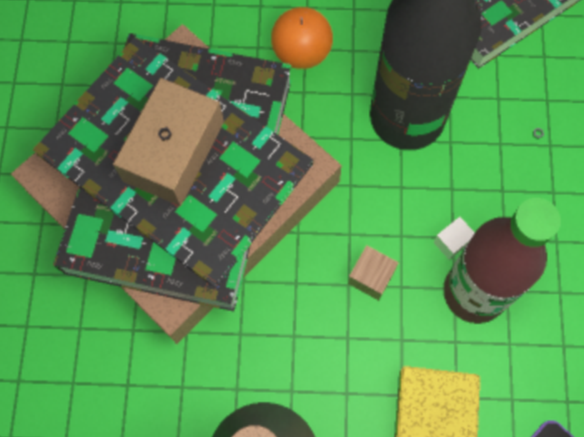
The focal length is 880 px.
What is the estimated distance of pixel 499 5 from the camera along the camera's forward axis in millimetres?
868

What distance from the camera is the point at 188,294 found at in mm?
731

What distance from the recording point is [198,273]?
724mm

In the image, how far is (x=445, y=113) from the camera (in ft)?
2.59

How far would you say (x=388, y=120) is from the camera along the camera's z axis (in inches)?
31.71

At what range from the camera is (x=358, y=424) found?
0.78 metres

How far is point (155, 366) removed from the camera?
0.80m

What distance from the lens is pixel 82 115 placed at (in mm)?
766

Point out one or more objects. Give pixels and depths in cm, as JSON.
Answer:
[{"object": "block", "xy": [453, 238], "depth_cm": 80.1}, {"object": "bottle", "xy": [428, 44], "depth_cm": 66.1}, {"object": "book", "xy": [218, 188], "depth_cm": 74.5}]
